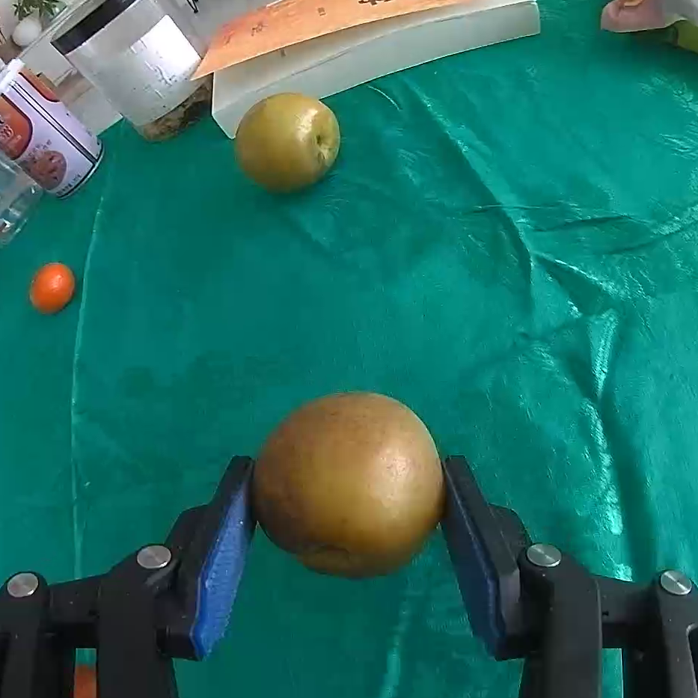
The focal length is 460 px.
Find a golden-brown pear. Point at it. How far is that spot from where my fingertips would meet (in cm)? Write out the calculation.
Where the fingertips would meet: at (349, 474), depth ≈ 12.9 cm
Golden-brown pear: at (347, 483), depth ≈ 9.3 cm
Ahead = object depth - fingertip depth = 9.3 - 12.9 = -3.6 cm
Right of the fingertips ≈ -0.1 cm
Down from the fingertips ≈ -0.8 cm
Straight-line distance = √(ahead² + right² + down²) = √((-3.6)² + (-0.1)² + (-0.8)²) = 3.7 cm
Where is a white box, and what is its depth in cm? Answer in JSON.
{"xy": [383, 49], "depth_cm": 22.0}
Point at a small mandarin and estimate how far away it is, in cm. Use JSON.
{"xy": [51, 286], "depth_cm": 24.4}
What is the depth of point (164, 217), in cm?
25.2
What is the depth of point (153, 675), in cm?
4.7
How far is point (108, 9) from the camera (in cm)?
19.8
